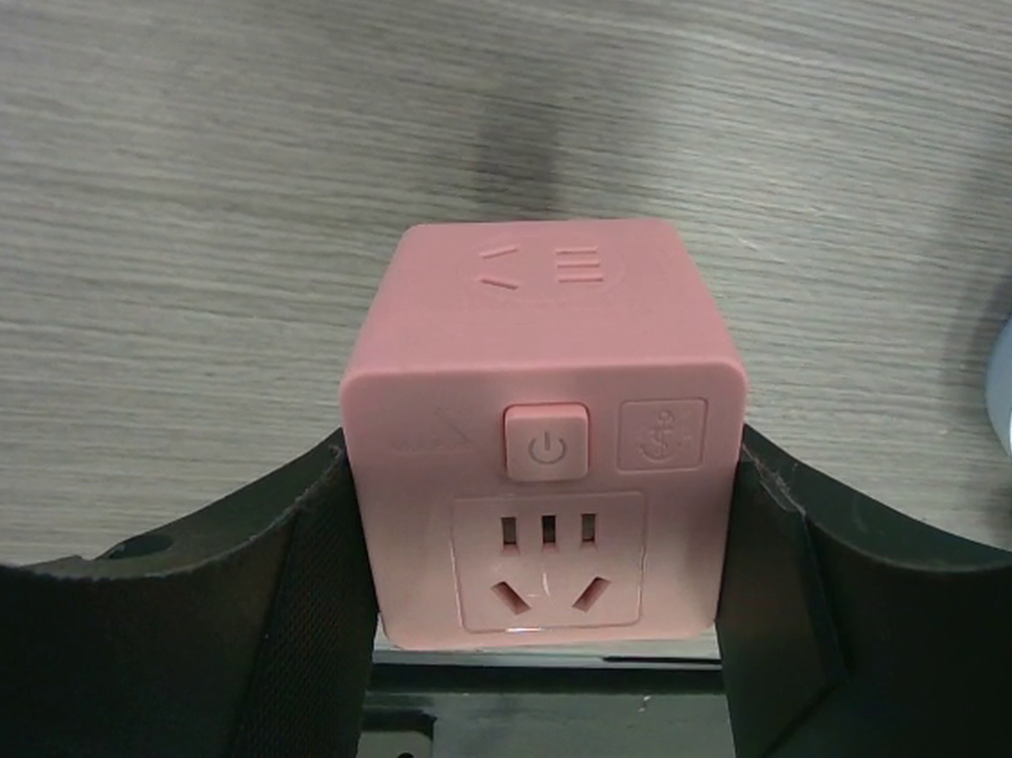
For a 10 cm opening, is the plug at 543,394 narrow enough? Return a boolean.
true
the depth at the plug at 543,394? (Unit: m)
Around 0.10 m.
